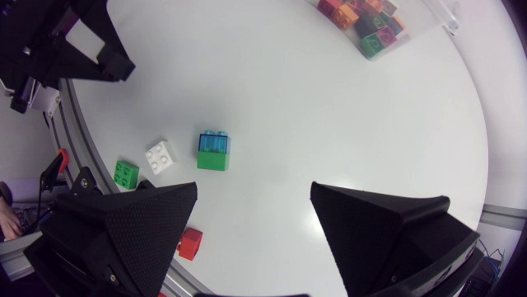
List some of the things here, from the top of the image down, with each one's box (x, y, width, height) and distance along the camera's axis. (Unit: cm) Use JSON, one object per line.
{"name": "white toy brick", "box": [383, 0, 16, 17], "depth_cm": 13.4}
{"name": "orange toy brick", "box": [333, 5, 26, 25], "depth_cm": 21.4}
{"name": "green toy brick", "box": [372, 16, 14, 13], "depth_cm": 16.7}
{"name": "red toy brick", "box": [376, 26, 20, 21], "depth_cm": 17.3}
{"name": "green toy brick", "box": [359, 33, 26, 25], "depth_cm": 21.1}
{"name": "blue and green block", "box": [197, 130, 34, 41], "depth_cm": 19.9}
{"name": "white toy brick", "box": [145, 140, 32, 35], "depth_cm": 21.0}
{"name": "green toy brick", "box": [197, 151, 33, 20], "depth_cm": 19.8}
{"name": "green toy brick", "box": [114, 161, 25, 29], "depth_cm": 20.5}
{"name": "orange toy brick", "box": [176, 228, 27, 33], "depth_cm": 19.2}

